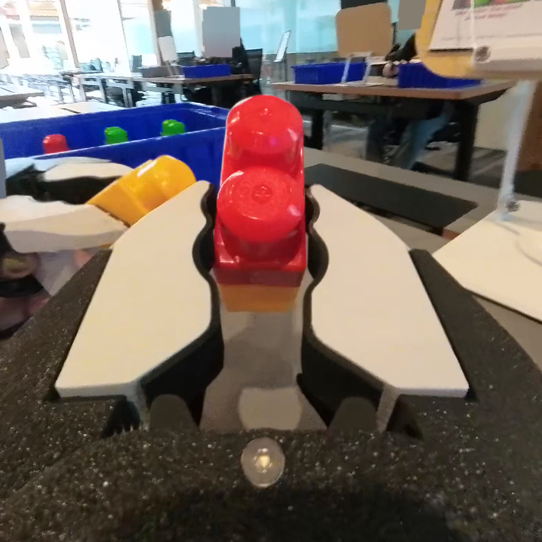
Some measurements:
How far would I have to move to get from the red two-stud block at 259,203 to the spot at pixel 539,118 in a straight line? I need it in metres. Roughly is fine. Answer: 2.49 m.
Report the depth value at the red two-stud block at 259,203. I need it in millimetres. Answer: 102 mm.
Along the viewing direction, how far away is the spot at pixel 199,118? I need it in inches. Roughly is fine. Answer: 21 in.
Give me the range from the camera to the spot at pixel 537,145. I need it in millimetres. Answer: 1974 mm.
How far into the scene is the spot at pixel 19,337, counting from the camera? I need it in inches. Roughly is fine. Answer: 3 in.
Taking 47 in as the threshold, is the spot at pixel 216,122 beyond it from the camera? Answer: No.
